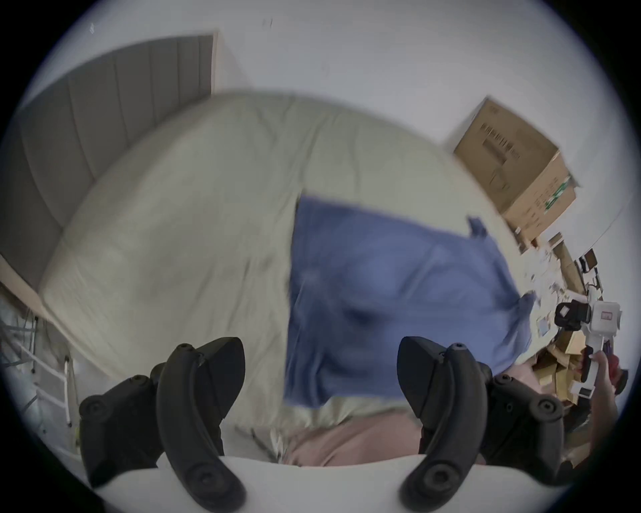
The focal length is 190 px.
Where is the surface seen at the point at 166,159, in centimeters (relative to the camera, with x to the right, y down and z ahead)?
(-35.8, -22.9, 30.6)

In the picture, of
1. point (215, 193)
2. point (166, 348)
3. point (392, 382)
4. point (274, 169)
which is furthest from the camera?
point (274, 169)

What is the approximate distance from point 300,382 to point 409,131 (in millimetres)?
1145

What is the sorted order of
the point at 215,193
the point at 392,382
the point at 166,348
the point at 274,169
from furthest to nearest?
1. the point at 274,169
2. the point at 215,193
3. the point at 392,382
4. the point at 166,348

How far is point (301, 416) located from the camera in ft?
0.544

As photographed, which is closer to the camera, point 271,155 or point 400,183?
point 271,155

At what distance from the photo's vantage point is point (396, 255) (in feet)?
0.984

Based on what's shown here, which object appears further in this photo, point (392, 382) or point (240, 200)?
point (240, 200)

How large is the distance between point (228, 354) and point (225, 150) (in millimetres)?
433

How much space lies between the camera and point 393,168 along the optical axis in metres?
0.473

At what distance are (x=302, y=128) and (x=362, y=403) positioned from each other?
0.637m

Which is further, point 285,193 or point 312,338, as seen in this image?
point 285,193

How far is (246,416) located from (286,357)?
8.9 centimetres

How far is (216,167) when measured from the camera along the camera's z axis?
0.317 meters

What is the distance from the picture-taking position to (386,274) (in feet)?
0.911

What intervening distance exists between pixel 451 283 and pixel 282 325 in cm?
30.8

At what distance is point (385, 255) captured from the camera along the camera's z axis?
0.294 metres

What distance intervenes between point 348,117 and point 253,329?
0.809 metres

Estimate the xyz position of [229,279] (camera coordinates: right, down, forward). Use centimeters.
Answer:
(-11.5, 2.7, 22.3)

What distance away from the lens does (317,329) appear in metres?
0.216

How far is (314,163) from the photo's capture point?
15.20 inches

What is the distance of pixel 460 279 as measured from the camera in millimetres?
316

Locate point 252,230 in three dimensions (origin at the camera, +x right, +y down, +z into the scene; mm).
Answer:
(-100, -39, 265)
